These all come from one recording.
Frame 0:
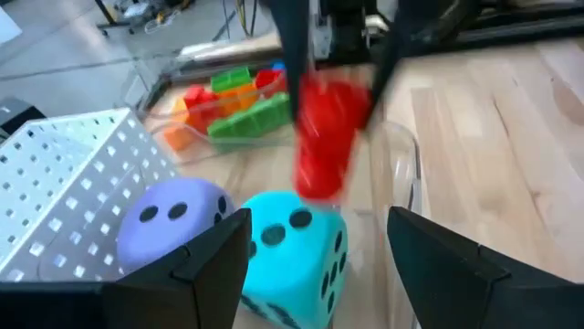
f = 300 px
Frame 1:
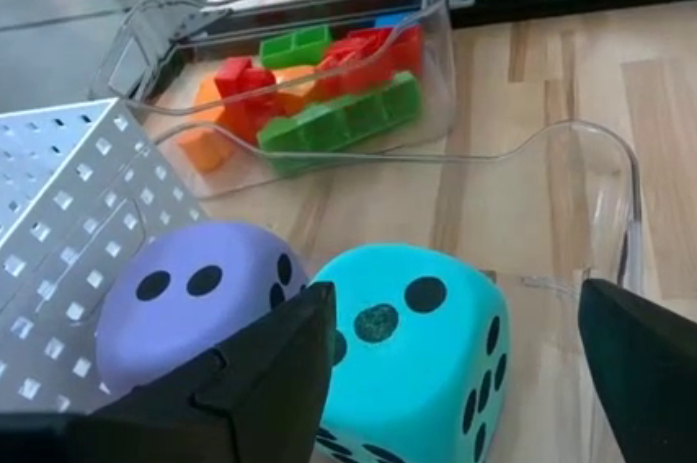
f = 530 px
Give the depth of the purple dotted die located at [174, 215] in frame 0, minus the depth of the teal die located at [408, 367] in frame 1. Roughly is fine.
48mm

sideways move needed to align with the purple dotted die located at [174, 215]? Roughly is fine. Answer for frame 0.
108mm to the left

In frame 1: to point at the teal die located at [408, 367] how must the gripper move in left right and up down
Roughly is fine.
12mm to the left and 64mm down

